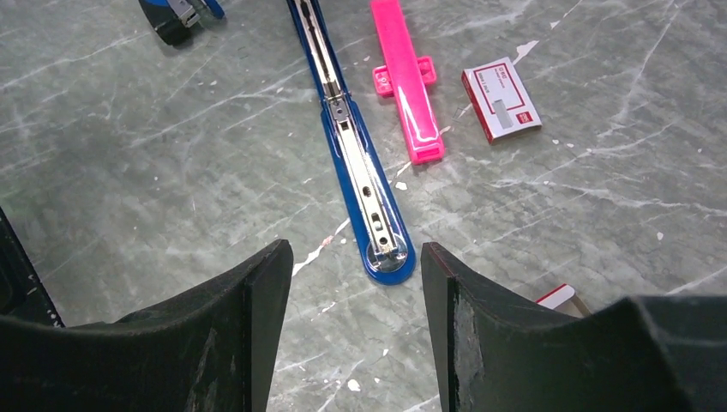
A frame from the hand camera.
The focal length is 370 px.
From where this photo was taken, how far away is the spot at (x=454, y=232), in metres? Its depth is about 0.266 metres.
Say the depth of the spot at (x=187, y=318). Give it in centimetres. It's roughly 7.4 centimetres from the lens.
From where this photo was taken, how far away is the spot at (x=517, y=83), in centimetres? The depth is 29.0 centimetres.
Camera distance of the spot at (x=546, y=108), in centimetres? It's about 29.2 centimetres away.
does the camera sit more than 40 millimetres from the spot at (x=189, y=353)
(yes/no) yes
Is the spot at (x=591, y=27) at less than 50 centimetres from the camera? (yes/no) yes
